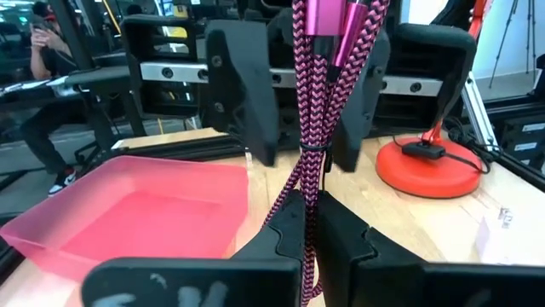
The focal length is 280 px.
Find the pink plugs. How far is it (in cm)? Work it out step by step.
Position in the image: (328, 30)
Edges: (306, 18), (344, 18)
Apparent size = 344 − 306 = 38 px
Actual size ≈ 1.1 cm
Distance = focal length × actual size / apparent size = 280 × 1.1 / 38 = 8.1 cm
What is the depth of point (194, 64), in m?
0.155
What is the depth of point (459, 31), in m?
0.150
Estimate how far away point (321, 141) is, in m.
0.090
